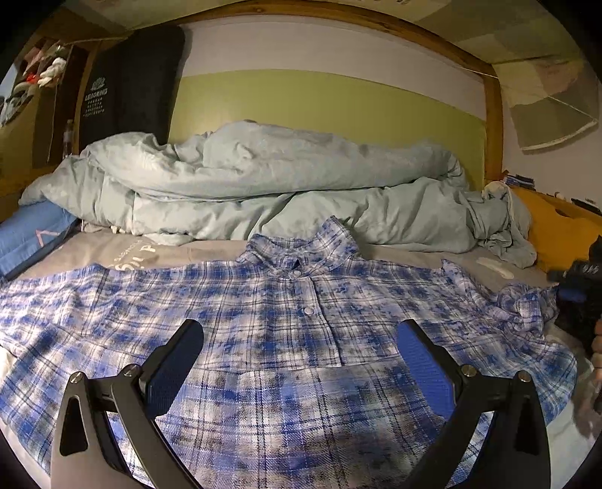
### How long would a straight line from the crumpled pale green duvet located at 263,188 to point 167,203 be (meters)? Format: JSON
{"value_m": 0.223}

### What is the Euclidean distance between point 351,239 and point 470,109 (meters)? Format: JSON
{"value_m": 1.088}

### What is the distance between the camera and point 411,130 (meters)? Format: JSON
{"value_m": 0.790}

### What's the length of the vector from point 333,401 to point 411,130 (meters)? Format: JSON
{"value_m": 1.004}

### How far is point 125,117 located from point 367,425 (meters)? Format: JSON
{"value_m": 1.108}

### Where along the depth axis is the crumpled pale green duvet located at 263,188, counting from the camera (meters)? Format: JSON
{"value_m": 0.454}

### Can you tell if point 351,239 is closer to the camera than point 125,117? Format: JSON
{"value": true}

